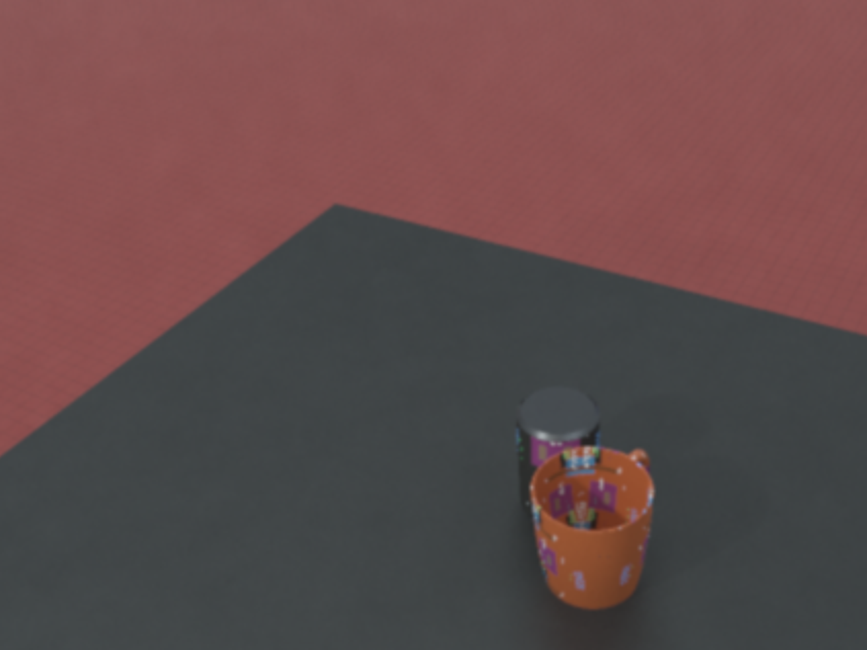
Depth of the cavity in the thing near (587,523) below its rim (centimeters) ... 9.6 cm
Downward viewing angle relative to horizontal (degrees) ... 35 degrees
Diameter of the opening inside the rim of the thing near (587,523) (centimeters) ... 9.6 cm
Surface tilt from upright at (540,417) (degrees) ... 89 degrees
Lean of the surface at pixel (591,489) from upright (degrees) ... 4 degrees
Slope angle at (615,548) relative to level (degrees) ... 87 degrees
